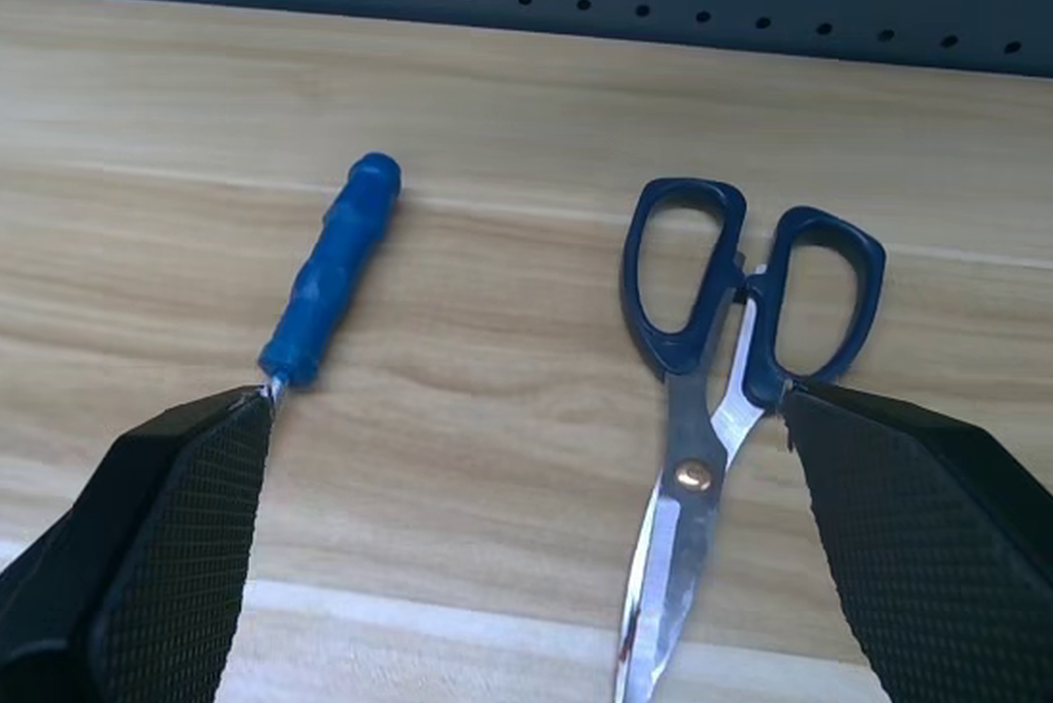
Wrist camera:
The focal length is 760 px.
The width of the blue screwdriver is 1.9 cm.
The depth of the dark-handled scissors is 23.3 cm.
